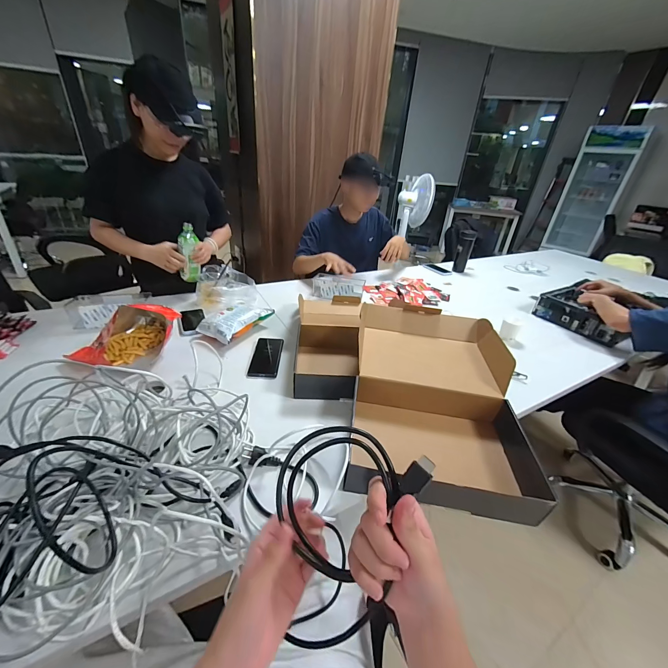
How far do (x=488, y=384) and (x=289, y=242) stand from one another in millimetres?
1734

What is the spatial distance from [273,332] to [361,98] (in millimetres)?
1753

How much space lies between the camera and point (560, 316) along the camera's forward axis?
1.183 metres

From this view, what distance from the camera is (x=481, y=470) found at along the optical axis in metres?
0.595

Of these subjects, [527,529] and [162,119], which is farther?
[527,529]

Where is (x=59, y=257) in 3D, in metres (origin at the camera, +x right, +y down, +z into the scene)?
(-1.795, -0.500, 1.966)

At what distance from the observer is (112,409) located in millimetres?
635

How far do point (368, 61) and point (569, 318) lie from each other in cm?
183.0

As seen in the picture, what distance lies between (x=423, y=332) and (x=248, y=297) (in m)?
0.666

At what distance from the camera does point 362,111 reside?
1.914 metres

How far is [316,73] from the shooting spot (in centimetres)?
170.6

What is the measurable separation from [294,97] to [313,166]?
363 millimetres

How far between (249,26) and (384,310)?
1.642 metres

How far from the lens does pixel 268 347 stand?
2.881 ft

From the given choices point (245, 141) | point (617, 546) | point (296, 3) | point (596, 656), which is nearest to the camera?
point (596, 656)

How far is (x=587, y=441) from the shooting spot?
115.4 cm

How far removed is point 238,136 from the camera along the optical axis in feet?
6.345

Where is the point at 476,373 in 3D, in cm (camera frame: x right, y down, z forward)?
(34.8, 9.7, 73.6)

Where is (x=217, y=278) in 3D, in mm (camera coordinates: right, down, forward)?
(-420, -200, 1083)

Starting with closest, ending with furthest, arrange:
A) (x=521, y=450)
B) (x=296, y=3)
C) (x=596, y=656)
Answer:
(x=521, y=450) → (x=596, y=656) → (x=296, y=3)

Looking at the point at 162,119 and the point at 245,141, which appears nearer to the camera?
the point at 162,119

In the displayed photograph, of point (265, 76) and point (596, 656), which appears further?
point (265, 76)

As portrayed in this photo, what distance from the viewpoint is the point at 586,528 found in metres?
1.228
